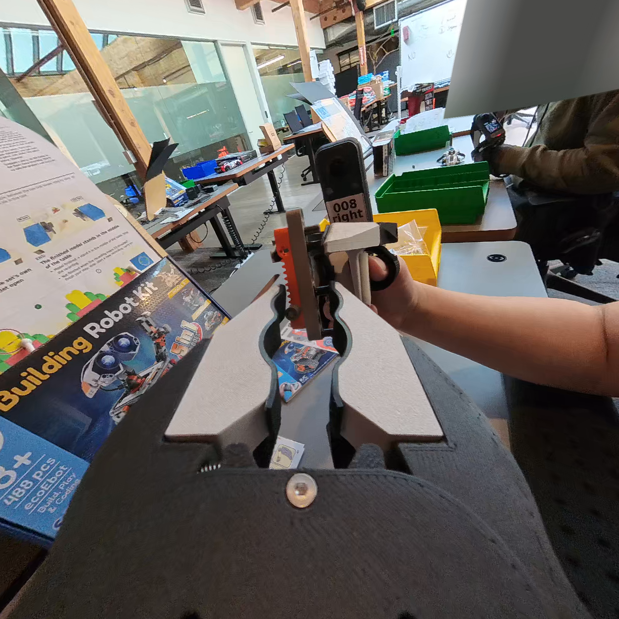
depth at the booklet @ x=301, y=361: 46.7 centimeters.
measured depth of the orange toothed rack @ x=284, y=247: 13.6 centimeters.
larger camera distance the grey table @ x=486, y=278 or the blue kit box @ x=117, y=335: The grey table.
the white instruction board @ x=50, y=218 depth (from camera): 36.1 centimeters.
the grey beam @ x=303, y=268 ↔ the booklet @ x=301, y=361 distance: 35.2 centimeters.
